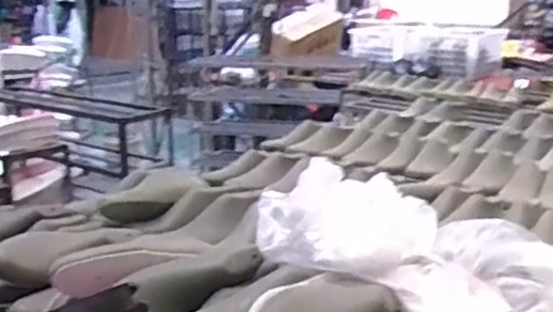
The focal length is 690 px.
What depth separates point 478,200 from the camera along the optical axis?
4.717ft

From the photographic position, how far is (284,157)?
1824mm

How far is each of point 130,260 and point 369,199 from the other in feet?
1.206

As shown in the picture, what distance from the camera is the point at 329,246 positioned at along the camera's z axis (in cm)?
91.5

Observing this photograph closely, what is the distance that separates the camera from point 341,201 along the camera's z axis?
955 millimetres

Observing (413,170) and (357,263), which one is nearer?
(357,263)

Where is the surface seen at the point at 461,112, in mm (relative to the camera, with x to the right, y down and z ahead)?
(688, -160, 2571)

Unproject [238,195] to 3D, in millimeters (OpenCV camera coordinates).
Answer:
(-76, 79, 1397)

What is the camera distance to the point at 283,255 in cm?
100.9

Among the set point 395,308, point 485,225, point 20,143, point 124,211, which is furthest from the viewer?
point 20,143

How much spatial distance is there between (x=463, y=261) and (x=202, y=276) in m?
0.369

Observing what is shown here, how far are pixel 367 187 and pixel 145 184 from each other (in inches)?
22.58

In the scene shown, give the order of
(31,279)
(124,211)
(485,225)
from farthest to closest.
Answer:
(124,211), (31,279), (485,225)

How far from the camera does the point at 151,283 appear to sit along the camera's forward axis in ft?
3.138

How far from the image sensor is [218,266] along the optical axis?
3.328ft

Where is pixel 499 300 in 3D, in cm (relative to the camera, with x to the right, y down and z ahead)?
(29.6, 19.2, 91.4)

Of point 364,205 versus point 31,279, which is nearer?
point 364,205

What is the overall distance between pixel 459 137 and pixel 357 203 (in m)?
1.204

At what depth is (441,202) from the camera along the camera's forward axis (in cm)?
144.2

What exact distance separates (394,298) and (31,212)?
76.4cm

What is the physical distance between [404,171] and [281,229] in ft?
2.935

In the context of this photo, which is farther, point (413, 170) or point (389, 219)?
point (413, 170)

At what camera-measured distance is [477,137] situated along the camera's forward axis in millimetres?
2032
